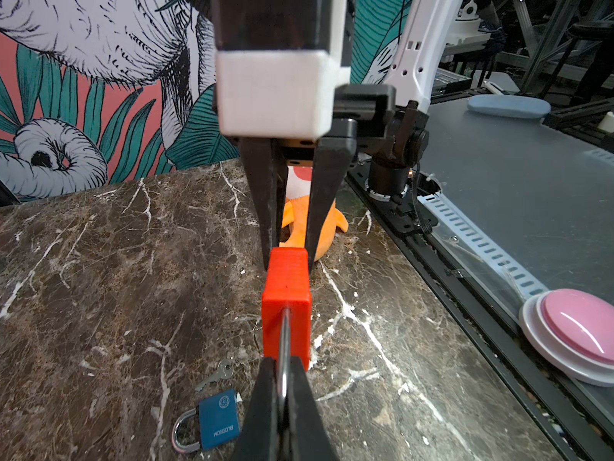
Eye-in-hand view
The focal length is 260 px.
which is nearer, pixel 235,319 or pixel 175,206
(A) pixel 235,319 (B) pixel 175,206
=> A
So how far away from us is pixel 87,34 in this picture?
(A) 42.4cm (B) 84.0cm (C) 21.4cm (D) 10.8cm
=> A
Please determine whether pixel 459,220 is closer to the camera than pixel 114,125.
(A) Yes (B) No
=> A
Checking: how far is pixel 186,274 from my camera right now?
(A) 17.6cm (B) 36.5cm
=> B
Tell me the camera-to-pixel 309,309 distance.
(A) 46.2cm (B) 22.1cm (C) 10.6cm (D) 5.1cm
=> C
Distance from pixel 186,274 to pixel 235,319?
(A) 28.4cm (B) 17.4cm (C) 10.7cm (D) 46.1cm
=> C
